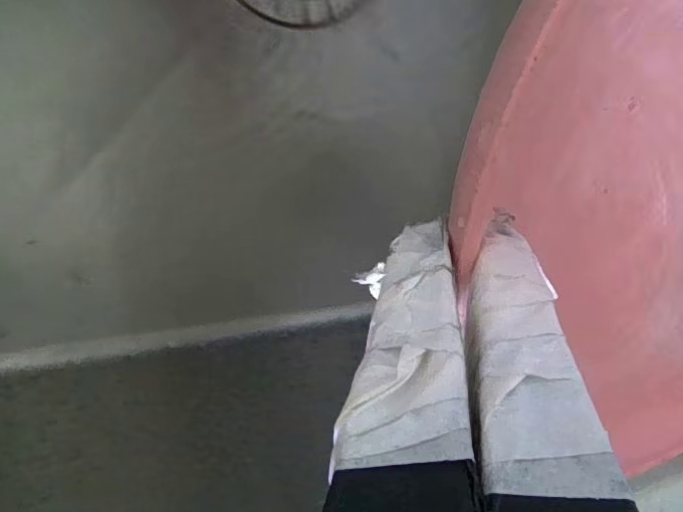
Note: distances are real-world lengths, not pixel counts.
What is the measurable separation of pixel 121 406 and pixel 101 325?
59 millimetres

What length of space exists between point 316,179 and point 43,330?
19.9 cm

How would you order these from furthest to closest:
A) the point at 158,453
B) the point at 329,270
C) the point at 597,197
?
1. the point at 329,270
2. the point at 158,453
3. the point at 597,197

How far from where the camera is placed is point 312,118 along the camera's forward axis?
43.6cm

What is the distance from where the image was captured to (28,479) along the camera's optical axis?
0.351 meters

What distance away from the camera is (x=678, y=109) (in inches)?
6.72

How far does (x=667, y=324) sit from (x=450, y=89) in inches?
12.00

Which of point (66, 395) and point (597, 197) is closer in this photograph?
point (597, 197)

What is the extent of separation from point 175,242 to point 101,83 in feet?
0.347

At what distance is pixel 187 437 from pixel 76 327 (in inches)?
4.19

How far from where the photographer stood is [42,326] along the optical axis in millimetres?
418

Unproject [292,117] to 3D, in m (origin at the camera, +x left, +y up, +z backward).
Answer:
(0.031, 0.090, -0.430)

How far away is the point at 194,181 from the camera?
420 millimetres

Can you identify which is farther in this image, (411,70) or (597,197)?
(411,70)

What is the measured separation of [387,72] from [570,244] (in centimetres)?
30.0

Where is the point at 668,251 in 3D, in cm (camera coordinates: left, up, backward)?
(-9.9, 0.1, -19.0)

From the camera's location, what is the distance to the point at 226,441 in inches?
15.22

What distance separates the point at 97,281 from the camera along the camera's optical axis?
420 mm

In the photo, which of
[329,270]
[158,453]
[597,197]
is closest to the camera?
[597,197]

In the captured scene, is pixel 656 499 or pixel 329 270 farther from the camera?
pixel 329 270

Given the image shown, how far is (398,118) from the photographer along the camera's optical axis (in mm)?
461

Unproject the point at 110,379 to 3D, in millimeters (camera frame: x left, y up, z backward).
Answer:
(144, -78, -419)

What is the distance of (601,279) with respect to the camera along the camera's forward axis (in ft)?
0.598
